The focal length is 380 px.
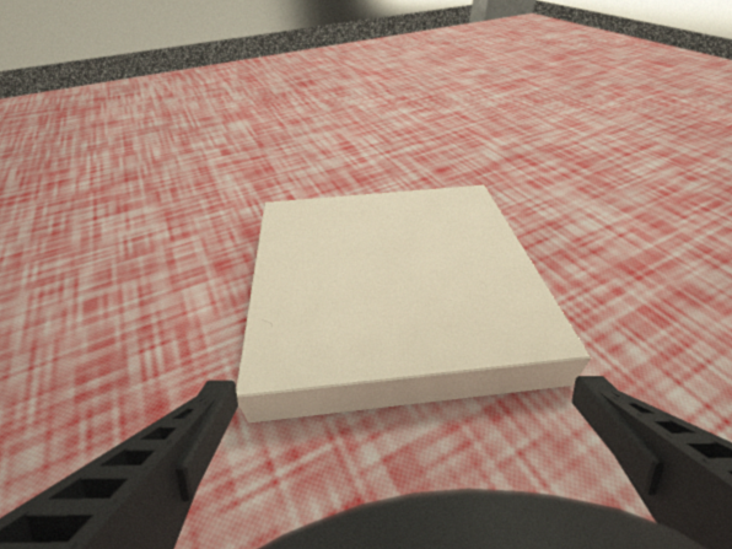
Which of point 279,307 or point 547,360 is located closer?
point 547,360

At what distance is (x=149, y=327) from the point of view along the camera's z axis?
0.748 ft

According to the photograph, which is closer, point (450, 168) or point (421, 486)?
point (421, 486)

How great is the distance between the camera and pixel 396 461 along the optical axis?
0.170 m

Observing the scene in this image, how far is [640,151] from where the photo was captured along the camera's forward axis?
364mm

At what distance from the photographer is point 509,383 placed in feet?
0.605

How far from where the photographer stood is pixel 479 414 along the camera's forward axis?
18.4 cm

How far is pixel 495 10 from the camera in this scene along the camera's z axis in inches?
62.68

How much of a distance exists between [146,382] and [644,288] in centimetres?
29.5

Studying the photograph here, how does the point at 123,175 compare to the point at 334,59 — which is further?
the point at 334,59

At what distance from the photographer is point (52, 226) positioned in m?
0.302

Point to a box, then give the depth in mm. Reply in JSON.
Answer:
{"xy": [396, 306], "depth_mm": 200}

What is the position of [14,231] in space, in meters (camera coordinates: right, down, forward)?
(-0.273, -0.033, 0.299)

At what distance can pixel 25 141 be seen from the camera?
1.358 feet

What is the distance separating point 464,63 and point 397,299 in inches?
20.18

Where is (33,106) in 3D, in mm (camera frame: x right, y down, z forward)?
(-424, -215, 489)

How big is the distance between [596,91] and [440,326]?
0.460m

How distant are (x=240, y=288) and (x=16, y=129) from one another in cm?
40.8
